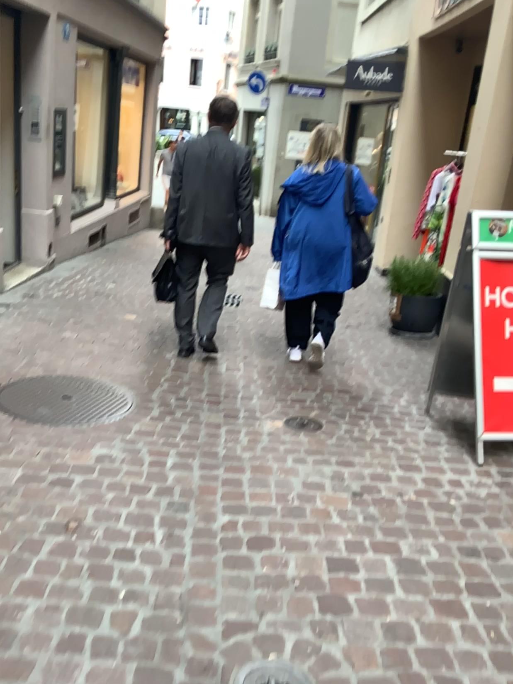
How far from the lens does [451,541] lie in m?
2.43

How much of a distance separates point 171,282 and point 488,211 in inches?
77.2

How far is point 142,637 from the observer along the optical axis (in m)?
1.84

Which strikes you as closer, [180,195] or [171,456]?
[171,456]

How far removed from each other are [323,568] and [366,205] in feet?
8.61

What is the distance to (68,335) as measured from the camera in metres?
4.47

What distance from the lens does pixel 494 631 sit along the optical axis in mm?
1963

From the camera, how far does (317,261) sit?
14.0 feet

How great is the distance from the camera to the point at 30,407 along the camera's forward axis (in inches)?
128

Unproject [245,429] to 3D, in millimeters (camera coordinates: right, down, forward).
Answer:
(-54, 436, 3303)

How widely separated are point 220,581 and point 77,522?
1.88ft

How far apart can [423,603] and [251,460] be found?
3.55 ft

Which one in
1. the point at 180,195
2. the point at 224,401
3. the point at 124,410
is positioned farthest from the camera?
the point at 180,195

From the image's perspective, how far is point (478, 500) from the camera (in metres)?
2.75

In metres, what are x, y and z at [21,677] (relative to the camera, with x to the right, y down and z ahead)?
(-0.59, 0.84, 1.65)

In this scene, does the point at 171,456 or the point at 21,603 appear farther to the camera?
the point at 171,456

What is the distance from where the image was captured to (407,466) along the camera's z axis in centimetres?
303

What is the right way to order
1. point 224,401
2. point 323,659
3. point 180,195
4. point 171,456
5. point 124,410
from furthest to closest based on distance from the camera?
point 180,195, point 224,401, point 124,410, point 171,456, point 323,659

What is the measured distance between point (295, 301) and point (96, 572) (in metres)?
2.59

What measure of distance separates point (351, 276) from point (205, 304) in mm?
973

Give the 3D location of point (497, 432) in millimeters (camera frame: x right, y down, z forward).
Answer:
(1153, 431, 3177)

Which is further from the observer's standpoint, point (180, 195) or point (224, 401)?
point (180, 195)

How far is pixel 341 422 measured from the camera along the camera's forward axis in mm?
3497
